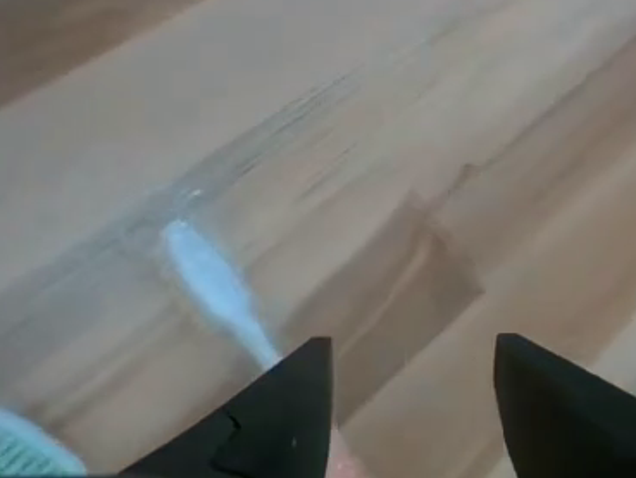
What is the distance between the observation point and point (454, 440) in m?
0.168

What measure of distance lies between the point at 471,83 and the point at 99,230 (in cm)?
13.3

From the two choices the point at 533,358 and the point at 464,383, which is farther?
the point at 464,383

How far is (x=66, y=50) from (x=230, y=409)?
140 millimetres

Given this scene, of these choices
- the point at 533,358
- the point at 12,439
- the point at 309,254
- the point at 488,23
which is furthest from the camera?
the point at 488,23

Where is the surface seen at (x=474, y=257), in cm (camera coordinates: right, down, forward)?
(5.3, 0.6, 18.3)

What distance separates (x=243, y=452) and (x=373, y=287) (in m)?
0.115

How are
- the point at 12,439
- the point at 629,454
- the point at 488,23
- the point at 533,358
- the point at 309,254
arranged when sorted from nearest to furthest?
the point at 629,454 → the point at 533,358 → the point at 12,439 → the point at 309,254 → the point at 488,23

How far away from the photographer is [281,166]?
0.177 m

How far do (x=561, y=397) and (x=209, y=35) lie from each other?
0.504 feet

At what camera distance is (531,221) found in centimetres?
19.1

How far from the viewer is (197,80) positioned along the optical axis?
0.583ft

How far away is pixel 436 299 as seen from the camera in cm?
17.7

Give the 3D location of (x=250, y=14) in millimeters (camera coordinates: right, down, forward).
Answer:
(-21, -73, 186)

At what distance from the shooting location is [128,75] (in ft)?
0.571

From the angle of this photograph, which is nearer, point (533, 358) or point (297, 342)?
point (533, 358)

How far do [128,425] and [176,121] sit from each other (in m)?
0.088

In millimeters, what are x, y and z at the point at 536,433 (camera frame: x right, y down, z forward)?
(34, 30, 83)

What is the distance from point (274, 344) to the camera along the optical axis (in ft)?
0.540

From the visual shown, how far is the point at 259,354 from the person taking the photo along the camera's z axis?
163 millimetres

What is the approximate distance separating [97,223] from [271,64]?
7.3 cm

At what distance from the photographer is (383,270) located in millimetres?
176

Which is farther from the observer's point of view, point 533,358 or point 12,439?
point 12,439
